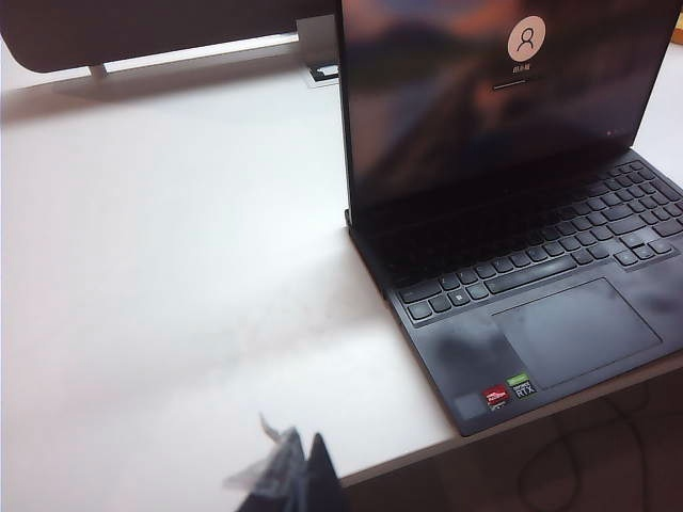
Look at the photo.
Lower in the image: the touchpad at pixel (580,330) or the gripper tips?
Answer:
the gripper tips
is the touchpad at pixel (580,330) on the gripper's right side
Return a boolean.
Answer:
true
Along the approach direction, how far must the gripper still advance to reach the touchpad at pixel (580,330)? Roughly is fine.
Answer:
0.27 m
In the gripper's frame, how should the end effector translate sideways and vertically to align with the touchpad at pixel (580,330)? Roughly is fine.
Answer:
right: 0.20 m, down: 0.18 m
